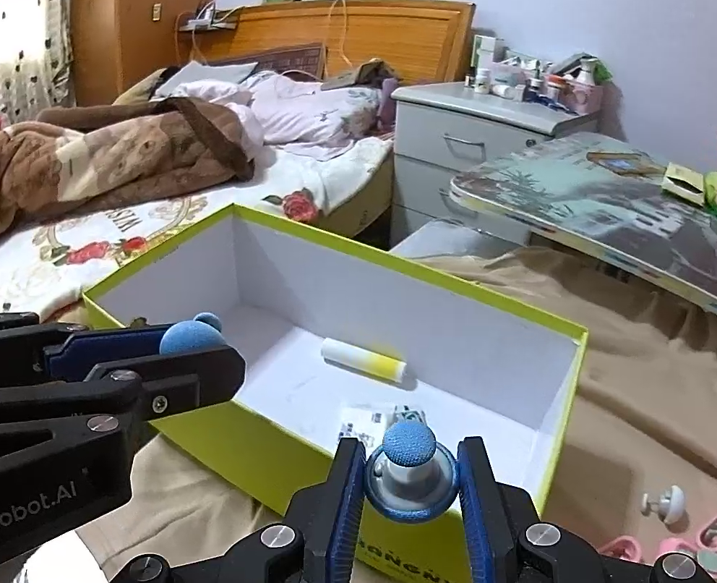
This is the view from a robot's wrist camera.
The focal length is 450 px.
Is the point at (492, 516) less than 6 cm out from the lens?
(1) Yes (2) No
Answer: 2
Is the point at (381, 76) less than 200 cm out from the lens?
(1) No (2) Yes
Answer: 2
Is the point at (74, 356) less than 20 cm out from the lens?
(1) No (2) Yes
Answer: 2
Is the point at (603, 66) less than 50 cm out from the lens?
(1) No (2) Yes
Answer: 1
